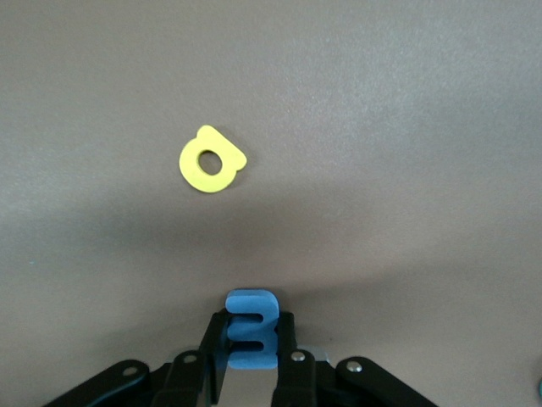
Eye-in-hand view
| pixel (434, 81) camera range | 14 centimeters |
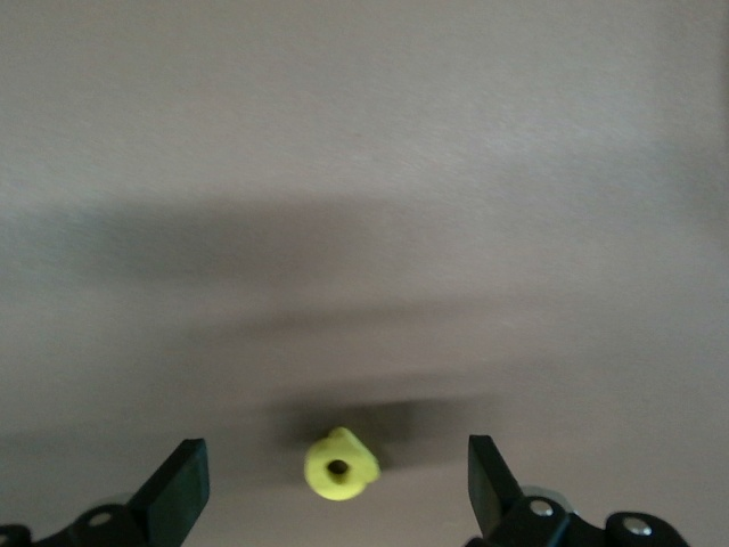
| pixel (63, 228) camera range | 16 centimeters |
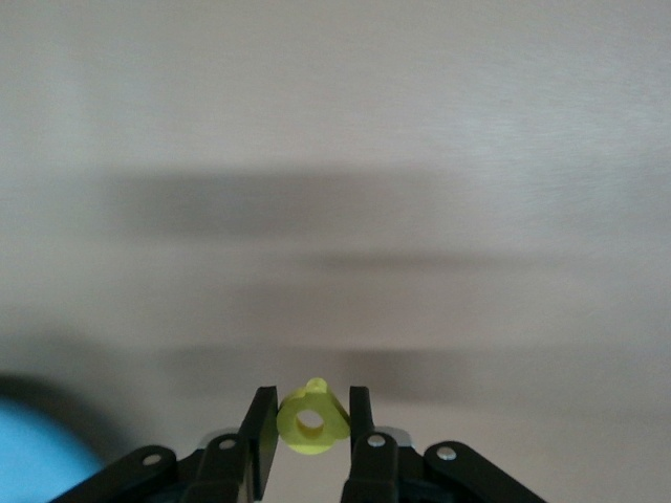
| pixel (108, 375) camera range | 21 centimeters |
